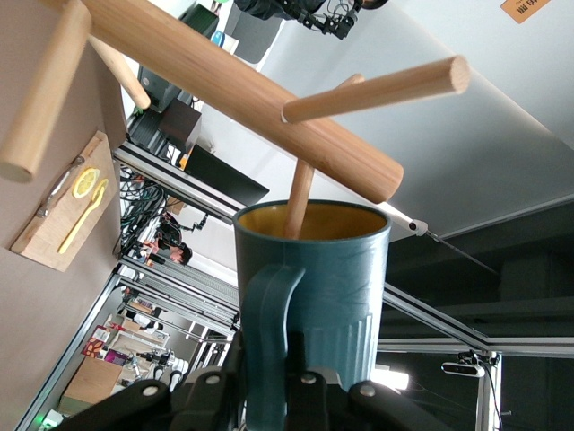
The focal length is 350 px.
3D dist the thick pole at (242, 99) to the surface at (163, 145) = 82.6 cm.
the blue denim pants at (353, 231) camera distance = Not in view.
